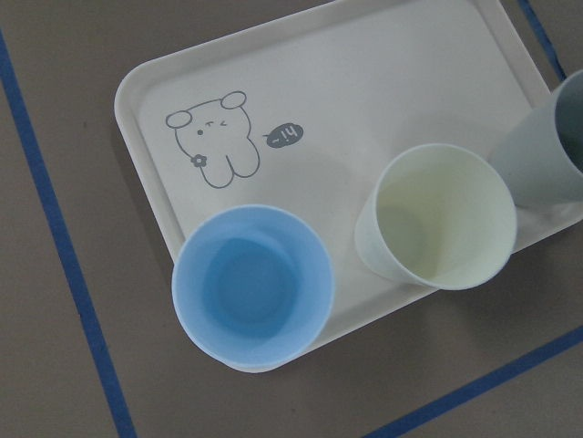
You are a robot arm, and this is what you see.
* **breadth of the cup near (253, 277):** 3.1 inches
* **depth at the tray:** 12.4 inches
